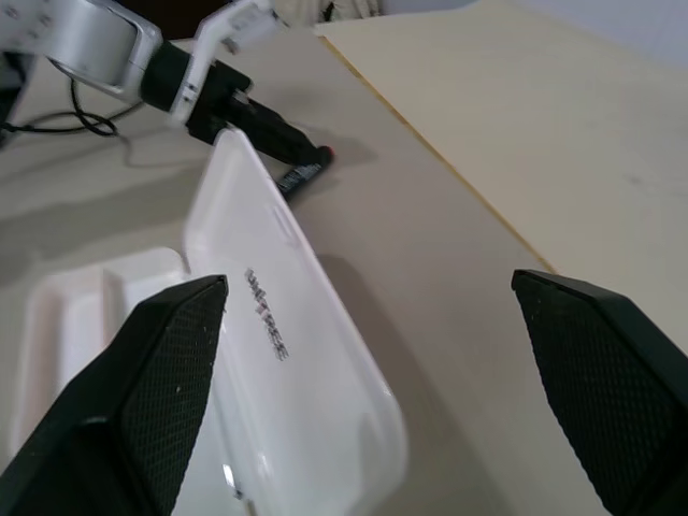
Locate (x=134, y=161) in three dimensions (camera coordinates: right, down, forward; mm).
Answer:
(-189, -89, 392)

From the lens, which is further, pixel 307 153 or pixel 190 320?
pixel 307 153

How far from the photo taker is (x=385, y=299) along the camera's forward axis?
27.4 centimetres

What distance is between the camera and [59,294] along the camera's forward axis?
0.873ft

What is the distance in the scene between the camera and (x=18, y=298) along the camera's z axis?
0.896ft

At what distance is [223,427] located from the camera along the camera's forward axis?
8.15 inches

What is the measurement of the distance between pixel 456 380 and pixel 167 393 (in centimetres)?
19.2

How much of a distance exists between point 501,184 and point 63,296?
1.139ft

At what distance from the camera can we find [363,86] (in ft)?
1.697

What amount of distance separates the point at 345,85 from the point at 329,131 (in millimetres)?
117

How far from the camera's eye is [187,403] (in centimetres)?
7.6

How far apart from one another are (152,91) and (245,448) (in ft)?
0.808

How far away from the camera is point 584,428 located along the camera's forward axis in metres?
0.074

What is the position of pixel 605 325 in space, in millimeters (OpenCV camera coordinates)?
(44, 11, 69)

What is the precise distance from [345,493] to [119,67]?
29.7cm

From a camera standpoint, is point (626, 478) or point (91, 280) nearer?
point (626, 478)

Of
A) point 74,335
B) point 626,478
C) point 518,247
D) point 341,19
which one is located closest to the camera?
point 626,478

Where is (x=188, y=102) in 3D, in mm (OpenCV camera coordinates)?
(-105, -109, 296)

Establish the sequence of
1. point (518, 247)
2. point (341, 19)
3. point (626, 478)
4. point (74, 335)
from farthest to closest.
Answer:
point (341, 19) → point (518, 247) → point (74, 335) → point (626, 478)

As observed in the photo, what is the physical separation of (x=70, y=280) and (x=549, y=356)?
0.285 metres

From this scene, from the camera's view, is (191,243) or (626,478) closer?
(626,478)

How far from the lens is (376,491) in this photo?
132 mm

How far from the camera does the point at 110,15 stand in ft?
0.882
